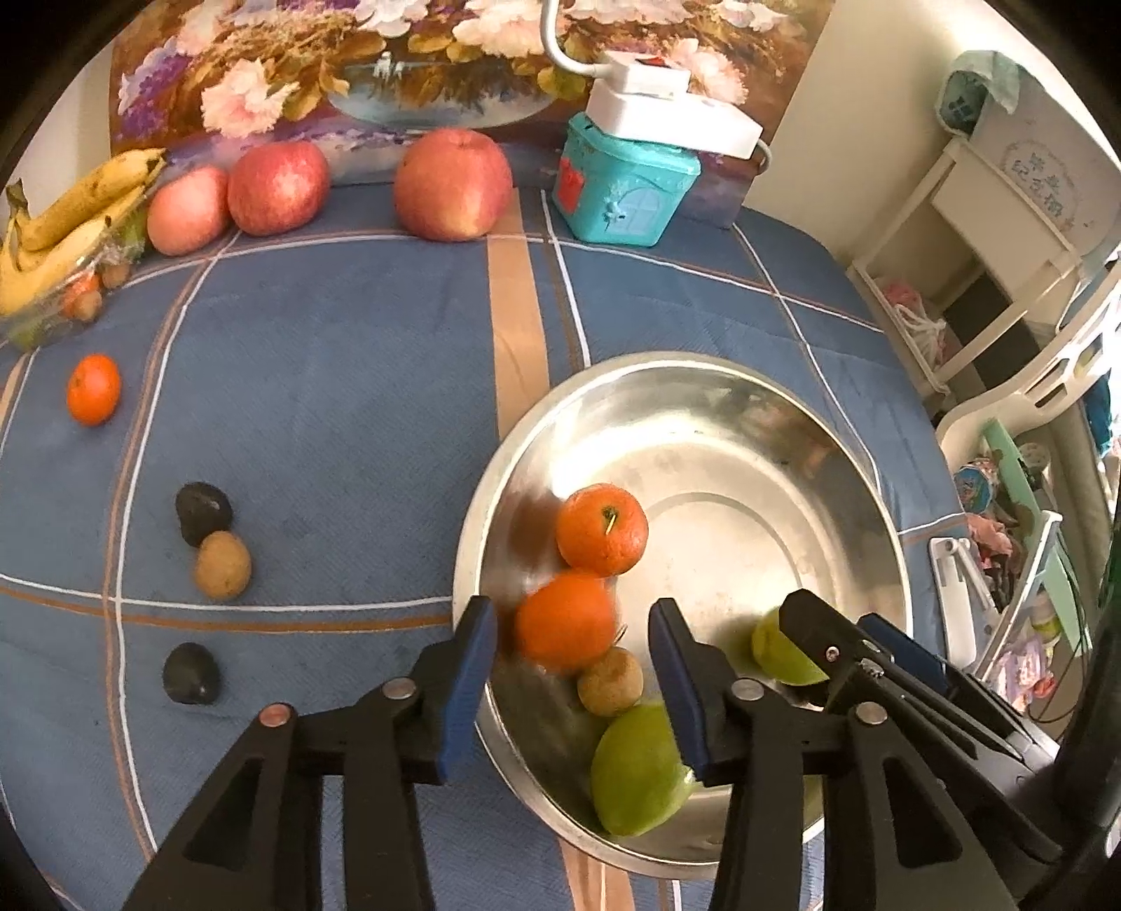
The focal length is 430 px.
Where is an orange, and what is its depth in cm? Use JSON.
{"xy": [601, 523], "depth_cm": 15.2}
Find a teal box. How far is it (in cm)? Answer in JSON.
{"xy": [616, 191], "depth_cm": 22.2}
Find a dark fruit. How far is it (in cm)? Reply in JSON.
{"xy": [204, 510], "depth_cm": 12.2}
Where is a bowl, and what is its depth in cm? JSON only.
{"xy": [757, 504], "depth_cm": 20.8}
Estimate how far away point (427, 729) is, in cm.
6.9
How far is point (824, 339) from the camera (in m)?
0.300
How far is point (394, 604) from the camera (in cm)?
14.6
